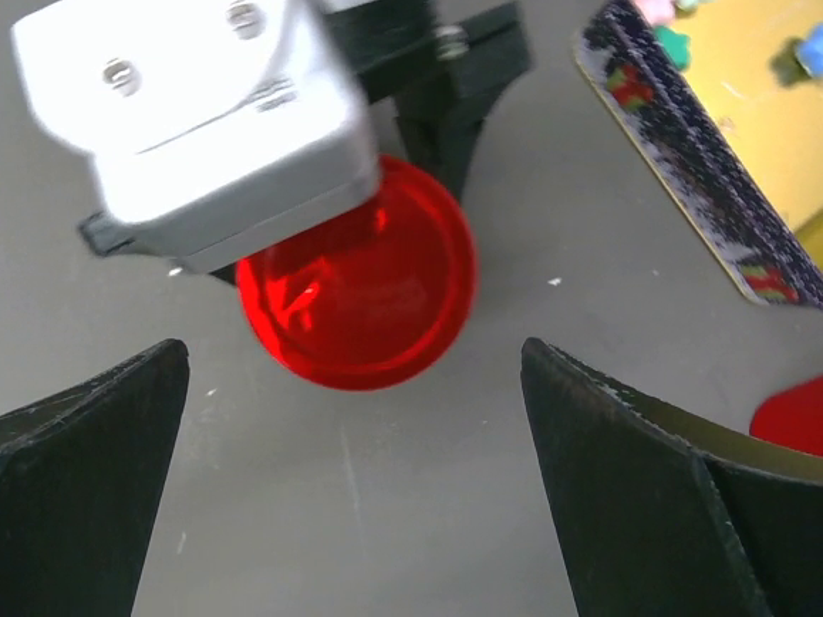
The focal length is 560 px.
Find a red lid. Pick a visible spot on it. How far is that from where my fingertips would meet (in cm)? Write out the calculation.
Where the fingertips would meet: at (354, 356), depth ≈ 14.9 cm
Red lid: at (357, 303), depth ≈ 14.9 cm
Ahead = object depth - fingertip depth = 14.9 - 14.9 = 0.0 cm
Right of the fingertips ≈ 0.1 cm
Down from the fingertips ≈ -1.4 cm
Straight-line distance = √(ahead² + right² + down²) = √(0.0² + 0.1² + (-1.4)²) = 1.4 cm
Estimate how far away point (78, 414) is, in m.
0.094
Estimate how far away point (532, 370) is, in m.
0.141
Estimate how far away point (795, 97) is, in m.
0.275
